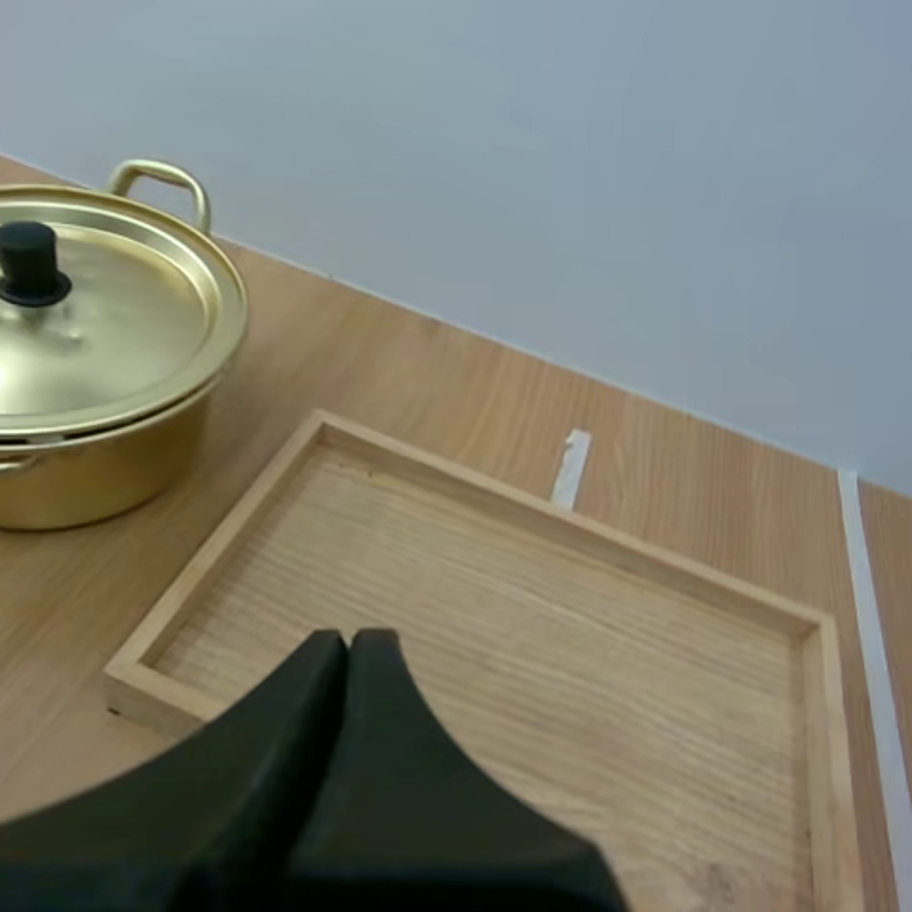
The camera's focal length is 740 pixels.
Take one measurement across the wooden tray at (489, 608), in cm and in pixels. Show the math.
Actual size ≈ 26.1 cm
Opposite edges: (197, 554), (852, 802)
Apparent size = √((852 − 197)² + (802 − 554)²) = 700 px
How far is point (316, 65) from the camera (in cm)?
40.6
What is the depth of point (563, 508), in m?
0.345
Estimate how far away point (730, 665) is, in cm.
32.0
